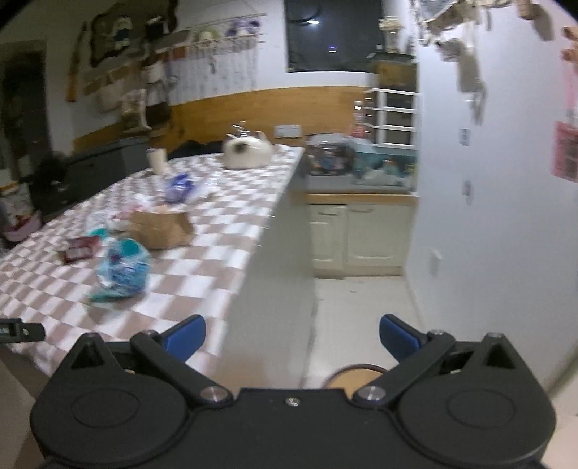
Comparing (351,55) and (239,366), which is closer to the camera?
(239,366)

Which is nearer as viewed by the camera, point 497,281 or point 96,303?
point 96,303

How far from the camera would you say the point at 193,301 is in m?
0.273

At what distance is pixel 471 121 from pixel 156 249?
2.975ft

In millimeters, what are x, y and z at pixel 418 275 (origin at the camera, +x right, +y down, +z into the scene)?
(614, 122, 1237)

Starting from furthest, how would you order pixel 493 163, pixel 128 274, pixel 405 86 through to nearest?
1. pixel 405 86
2. pixel 493 163
3. pixel 128 274

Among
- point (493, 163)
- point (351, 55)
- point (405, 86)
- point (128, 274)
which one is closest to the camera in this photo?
point (128, 274)

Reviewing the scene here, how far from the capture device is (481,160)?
629mm

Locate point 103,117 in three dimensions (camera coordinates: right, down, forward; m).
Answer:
(-1.655, -1.147, 1.666)

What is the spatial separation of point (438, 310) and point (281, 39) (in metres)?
1.844

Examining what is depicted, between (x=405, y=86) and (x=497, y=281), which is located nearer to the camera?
(x=497, y=281)

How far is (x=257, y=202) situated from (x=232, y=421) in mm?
513

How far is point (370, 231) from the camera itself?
1.389 meters

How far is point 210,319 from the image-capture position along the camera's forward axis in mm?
236

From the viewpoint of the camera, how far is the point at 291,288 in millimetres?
696

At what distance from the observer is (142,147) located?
168.3 centimetres

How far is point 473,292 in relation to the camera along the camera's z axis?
710mm

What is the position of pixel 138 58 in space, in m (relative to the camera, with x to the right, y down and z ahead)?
(-1.215, -1.489, 1.406)

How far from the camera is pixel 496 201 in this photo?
0.572 metres

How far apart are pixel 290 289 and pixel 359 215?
31.25 inches

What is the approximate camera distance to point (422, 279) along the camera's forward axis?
1186 millimetres

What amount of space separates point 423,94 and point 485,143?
572mm

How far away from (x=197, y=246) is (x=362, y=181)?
1.089 m
